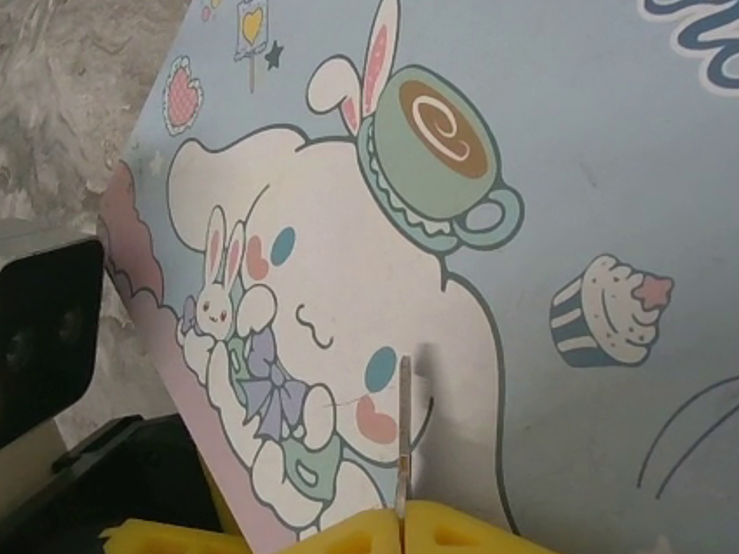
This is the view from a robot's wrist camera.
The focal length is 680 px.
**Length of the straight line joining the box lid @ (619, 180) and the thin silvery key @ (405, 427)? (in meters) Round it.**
0.05 meters or so.

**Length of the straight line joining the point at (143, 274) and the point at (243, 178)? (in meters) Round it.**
0.04 meters or so.

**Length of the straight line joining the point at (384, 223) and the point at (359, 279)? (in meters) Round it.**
0.01 meters or so.

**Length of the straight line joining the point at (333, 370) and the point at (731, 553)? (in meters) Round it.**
0.07 meters or so.

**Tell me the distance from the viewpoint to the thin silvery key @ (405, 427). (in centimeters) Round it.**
It's about 10 centimeters away.

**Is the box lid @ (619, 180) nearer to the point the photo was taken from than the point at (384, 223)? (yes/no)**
yes

